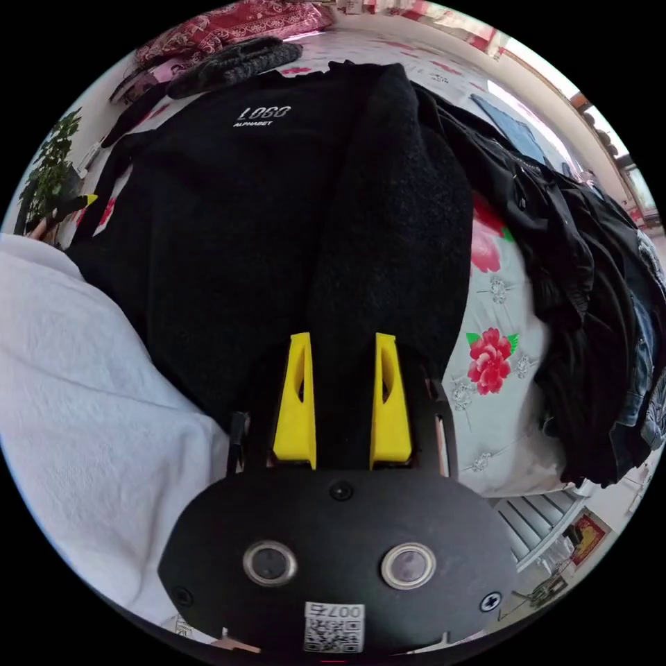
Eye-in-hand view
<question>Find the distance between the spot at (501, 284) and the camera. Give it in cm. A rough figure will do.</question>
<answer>22</answer>
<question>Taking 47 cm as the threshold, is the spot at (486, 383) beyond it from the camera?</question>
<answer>No</answer>
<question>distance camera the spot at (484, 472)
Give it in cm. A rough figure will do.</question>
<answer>23</answer>
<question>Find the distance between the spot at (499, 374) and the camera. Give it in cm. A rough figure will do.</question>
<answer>22</answer>
